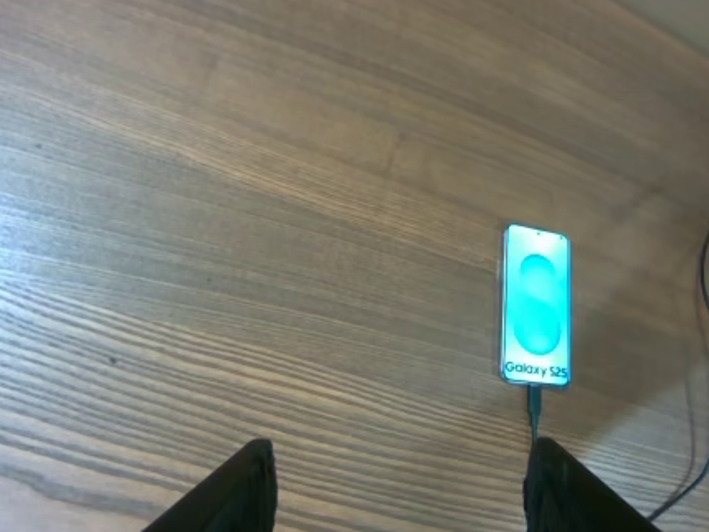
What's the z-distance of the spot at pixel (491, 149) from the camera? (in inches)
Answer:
20.0 inches
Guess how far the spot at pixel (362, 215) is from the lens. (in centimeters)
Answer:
45.4 centimeters
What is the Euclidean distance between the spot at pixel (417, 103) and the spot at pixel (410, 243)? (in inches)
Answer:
5.4 inches
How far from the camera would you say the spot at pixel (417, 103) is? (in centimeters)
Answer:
49.6 centimeters
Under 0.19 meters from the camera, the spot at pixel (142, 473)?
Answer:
no
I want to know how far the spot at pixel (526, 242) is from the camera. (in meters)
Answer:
0.487 meters
